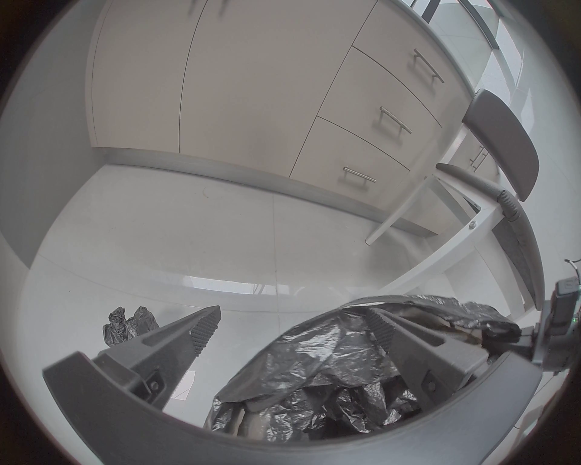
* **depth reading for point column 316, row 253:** 20.0 inches
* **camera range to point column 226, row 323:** 11.3 inches
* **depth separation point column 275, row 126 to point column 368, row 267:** 6.6 inches
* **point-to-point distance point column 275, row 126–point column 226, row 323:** 20.2 inches
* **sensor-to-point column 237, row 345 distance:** 10.5 inches
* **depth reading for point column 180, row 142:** 14.9 inches
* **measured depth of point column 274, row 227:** 20.1 inches
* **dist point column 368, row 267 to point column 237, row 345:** 20.2 inches
